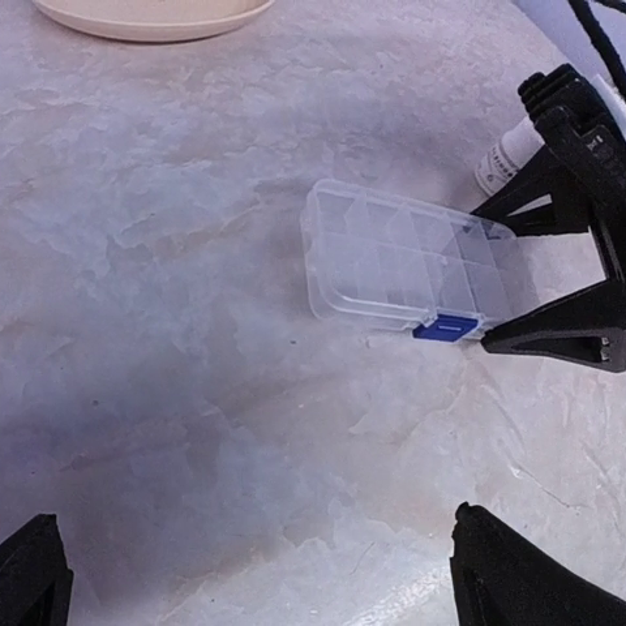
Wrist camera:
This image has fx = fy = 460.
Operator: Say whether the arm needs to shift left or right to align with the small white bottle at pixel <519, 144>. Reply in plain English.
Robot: To bring the tool in line with the small white bottle at pixel <519, 144>, nudge it right.
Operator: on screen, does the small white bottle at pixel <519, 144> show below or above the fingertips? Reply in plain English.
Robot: The small white bottle at pixel <519, 144> appears above the fingertips in the image.
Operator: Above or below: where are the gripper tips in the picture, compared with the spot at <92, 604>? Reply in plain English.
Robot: The gripper tips appear above the spot at <92, 604> in the picture.
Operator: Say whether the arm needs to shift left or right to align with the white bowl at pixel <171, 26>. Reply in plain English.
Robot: To bring the tool in line with the white bowl at pixel <171, 26>, nudge it left.
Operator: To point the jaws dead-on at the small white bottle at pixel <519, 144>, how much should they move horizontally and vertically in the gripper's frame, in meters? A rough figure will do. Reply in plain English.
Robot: To line the gripper up with the small white bottle at pixel <519, 144> in its own frame, it should move 0.17 m to the right and 0.08 m up.
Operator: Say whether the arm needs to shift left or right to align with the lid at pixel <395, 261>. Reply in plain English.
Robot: To bring the tool in line with the lid at pixel <395, 261>, nudge it right.
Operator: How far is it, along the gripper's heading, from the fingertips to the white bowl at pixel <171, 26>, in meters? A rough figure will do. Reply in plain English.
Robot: Measured along the approach axis, the fingertips are short of the white bowl at pixel <171, 26> by 0.24 m.
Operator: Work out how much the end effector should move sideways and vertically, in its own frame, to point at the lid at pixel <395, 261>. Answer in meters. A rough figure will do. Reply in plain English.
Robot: The in-plane displacement from the gripper axis to the lid at pixel <395, 261> amounts to 0.06 m to the right and 0.02 m up.
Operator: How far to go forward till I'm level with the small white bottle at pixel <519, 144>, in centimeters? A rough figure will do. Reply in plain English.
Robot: The remaining forward travel before the fingers are even with the small white bottle at pixel <519, 144> is 20 cm.
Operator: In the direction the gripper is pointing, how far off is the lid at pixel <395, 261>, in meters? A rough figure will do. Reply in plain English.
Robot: The remaining forward travel before the fingers are even with the lid at pixel <395, 261> is 0.12 m.
